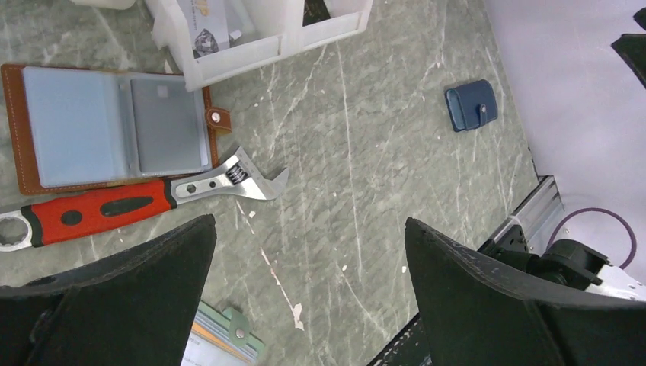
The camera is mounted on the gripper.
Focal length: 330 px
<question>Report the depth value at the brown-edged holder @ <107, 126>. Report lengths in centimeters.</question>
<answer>28.5 centimeters</answer>
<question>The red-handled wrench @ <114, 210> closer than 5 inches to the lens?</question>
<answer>no</answer>
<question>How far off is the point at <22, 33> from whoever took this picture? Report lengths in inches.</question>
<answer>10.5 inches</answer>
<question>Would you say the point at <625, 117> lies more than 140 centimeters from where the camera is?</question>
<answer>no</answer>
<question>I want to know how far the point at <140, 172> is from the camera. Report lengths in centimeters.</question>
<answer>29.6 centimeters</answer>
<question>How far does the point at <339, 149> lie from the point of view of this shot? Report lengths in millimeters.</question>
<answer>427 millimeters</answer>
